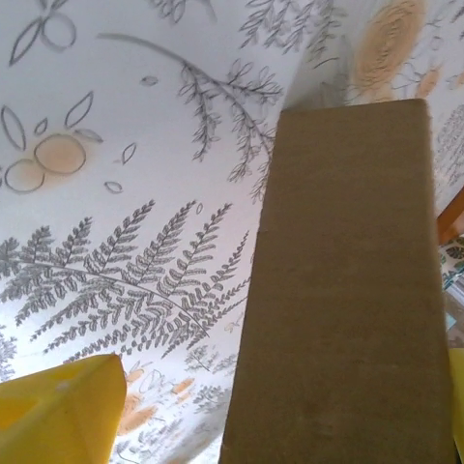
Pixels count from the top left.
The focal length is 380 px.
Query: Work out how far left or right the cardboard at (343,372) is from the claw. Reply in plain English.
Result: The horizontal offset in the image from the tool tip to the cardboard at (343,372) is 1.5 centimeters right.
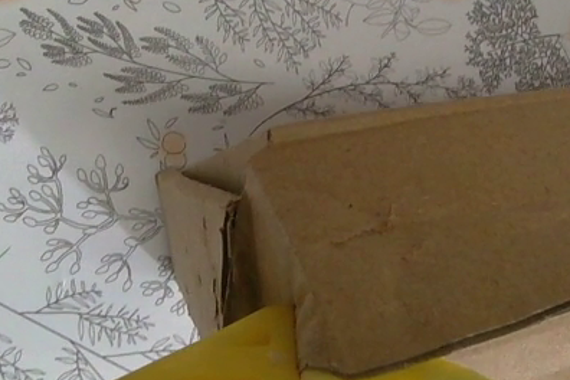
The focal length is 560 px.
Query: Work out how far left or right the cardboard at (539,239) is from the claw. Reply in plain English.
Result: The horizontal offset in the image from the tool tip to the cardboard at (539,239) is 3.9 centimeters right.
